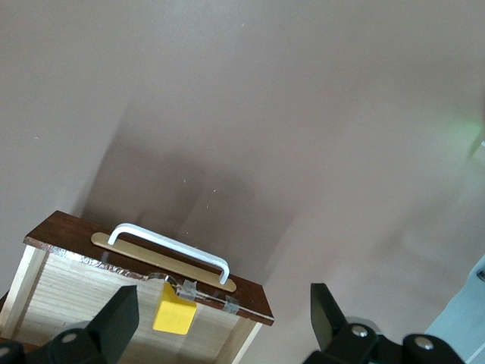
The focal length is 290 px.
| TCP approach offset of the handle (inches) | 8.1 |
| L/R of the handle w.r.t. gripper | left |
| finger alignment to the yellow block (inches; count right and down as positive) | (-3.1, +5.5) |
| the yellow block offset from the fingertips along pointing direction (inches) | 8.5 |
